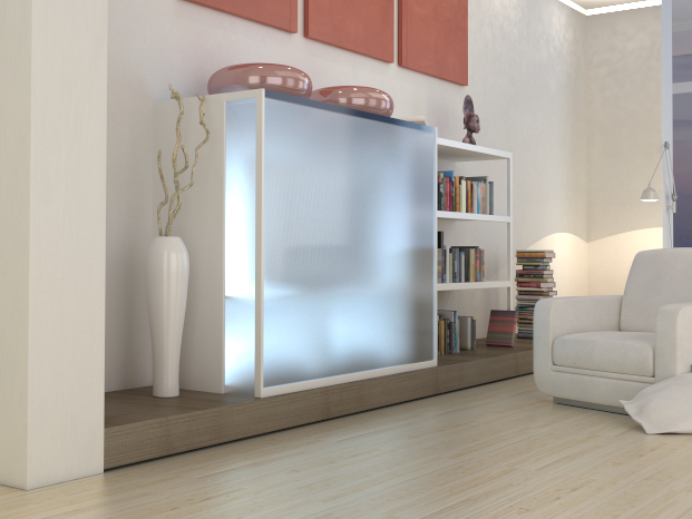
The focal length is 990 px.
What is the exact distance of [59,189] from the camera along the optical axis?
3.40 meters

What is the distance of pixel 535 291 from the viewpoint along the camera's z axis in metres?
7.89

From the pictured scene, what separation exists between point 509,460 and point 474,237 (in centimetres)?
394

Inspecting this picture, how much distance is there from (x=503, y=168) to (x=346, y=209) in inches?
138

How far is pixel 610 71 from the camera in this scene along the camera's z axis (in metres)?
9.75

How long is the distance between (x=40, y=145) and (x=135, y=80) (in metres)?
1.44

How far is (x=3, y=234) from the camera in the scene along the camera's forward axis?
3.38m

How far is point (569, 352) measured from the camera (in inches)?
214

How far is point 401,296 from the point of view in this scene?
18.0ft

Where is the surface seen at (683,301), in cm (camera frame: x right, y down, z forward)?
(182, 22, 554)

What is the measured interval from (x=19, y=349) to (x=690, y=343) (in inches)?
128

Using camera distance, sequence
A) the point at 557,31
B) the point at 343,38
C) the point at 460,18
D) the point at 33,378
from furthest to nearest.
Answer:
the point at 557,31 > the point at 460,18 > the point at 343,38 > the point at 33,378

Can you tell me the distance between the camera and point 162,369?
4392 millimetres

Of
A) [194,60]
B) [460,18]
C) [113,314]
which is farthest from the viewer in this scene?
[460,18]

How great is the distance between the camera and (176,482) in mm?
3469

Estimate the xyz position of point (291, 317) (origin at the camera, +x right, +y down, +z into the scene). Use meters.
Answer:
(-0.26, 0.27, 4.62)

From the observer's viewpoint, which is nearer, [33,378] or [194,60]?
[33,378]

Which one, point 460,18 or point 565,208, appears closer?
point 460,18

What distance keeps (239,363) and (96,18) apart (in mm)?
1722

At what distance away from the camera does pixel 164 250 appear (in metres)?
4.36

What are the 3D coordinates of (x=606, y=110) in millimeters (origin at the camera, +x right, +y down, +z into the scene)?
(2514, -1444, 9774)

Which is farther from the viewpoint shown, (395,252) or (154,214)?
(395,252)

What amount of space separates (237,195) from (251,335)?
25.4 inches
